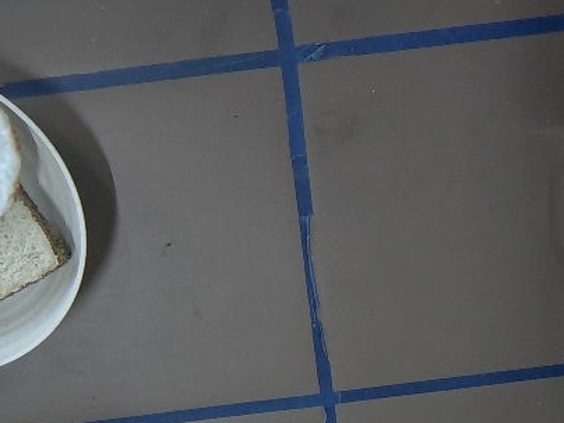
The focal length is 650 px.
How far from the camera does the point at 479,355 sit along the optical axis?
1.474 feet

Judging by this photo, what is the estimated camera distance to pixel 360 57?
403 millimetres

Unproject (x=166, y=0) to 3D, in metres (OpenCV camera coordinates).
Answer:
(-0.068, -0.124, 0.398)

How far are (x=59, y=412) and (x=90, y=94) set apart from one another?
22.6 cm

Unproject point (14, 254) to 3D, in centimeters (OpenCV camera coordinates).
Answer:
(-16.8, 2.8, 41.9)

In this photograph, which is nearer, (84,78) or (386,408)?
(84,78)

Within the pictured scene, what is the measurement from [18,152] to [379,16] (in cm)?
23.1

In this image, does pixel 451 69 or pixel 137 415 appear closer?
pixel 451 69

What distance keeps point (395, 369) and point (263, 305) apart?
106 mm

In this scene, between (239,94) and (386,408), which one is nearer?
(239,94)

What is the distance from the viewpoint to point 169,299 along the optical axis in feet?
1.458

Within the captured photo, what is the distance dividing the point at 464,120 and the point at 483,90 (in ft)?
0.072

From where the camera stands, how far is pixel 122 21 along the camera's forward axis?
1.318 ft

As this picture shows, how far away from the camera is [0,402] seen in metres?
0.467

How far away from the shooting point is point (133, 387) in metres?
0.461

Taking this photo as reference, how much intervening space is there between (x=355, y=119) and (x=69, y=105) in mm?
178

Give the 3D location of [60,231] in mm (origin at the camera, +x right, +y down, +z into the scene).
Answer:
(-143, 13, 430)

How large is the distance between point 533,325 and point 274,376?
0.613 feet

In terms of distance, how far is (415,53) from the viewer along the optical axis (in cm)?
40.1

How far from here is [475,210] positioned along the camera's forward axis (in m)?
0.424

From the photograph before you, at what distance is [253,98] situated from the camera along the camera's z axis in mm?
411
